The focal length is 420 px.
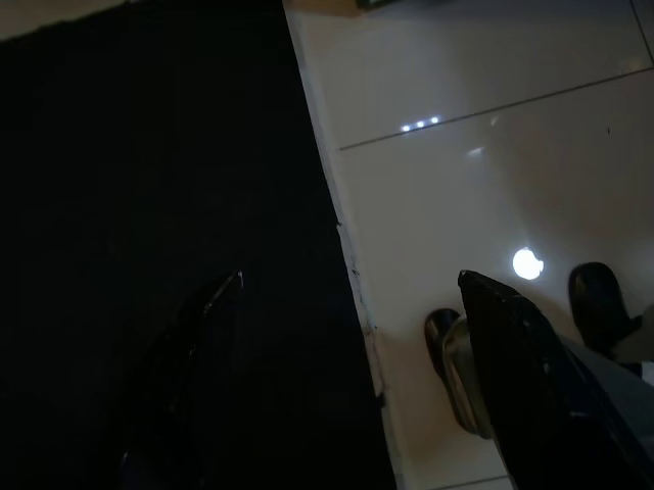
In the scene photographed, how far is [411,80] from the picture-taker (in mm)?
670

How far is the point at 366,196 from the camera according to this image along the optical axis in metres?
0.648

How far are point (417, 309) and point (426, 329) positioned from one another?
31mm

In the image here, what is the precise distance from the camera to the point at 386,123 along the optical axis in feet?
2.174

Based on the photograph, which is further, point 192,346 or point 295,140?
point 295,140

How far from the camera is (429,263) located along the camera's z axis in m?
0.628

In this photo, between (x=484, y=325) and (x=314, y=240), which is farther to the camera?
(x=314, y=240)

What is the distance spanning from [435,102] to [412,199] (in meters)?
0.165

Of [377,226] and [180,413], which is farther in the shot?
[377,226]

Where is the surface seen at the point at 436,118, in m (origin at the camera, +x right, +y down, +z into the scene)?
(0.164, -0.195, 0.659)

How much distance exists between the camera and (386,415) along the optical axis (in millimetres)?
597

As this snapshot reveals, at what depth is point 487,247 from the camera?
0.625 meters

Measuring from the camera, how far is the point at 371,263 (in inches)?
24.89

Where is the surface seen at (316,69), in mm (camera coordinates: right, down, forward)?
(-30, -283, 680)

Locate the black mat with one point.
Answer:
(154, 203)

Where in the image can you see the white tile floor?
(491, 152)

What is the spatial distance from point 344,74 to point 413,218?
266mm

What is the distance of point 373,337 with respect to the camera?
2.021 feet

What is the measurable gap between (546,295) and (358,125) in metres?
0.390
